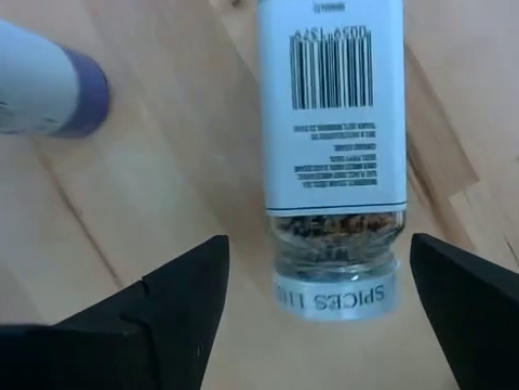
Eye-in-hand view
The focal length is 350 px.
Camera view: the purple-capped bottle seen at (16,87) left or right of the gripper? Left.
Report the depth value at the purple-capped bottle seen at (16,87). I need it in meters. About 0.096 meters.
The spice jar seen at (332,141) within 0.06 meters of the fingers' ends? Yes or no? Yes.
